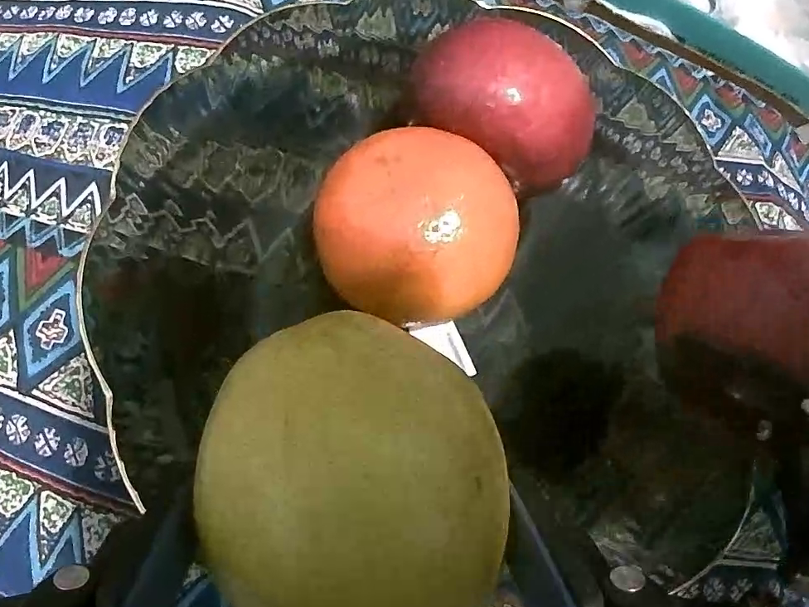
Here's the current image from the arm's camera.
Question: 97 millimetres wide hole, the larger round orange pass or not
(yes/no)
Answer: Yes

